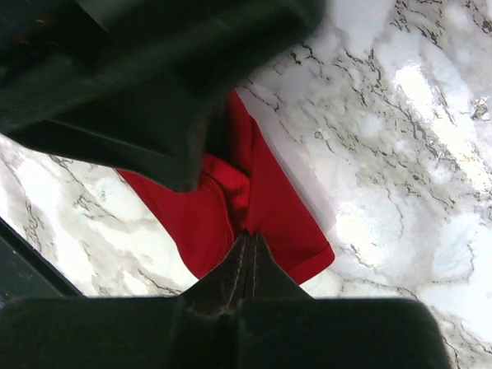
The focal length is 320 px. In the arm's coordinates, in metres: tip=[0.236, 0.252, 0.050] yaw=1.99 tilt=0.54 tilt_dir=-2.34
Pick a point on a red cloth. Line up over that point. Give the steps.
Red cloth: pixel (245, 193)
Spot straight below the gripper: (268, 211)
Offset right in the picture ≈ -0.006 m
Offset up in the picture ≈ 0.019 m
Picture right, in the arm's axes = (cos(yaw), sin(yaw)) = (cos(1.99), sin(1.99)) = (-0.407, 0.913)
Picture up, in the arm's axes = (-sin(yaw), cos(yaw)) = (-0.913, -0.407)
Move = offset right * picture right + offset up * picture up = -0.006 * (-0.407, 0.913) + 0.019 * (-0.913, -0.407) = (-0.015, -0.013) m
Target = tip + move = (0.236, 0.252) + (-0.015, -0.013) = (0.221, 0.239) m
Distance to move = sqrt((-0.015)^2 + (-0.013)^2) = 0.01985 m
Lined up before moving (within 0.02 m)? 0.01985 < 0.02, so yes
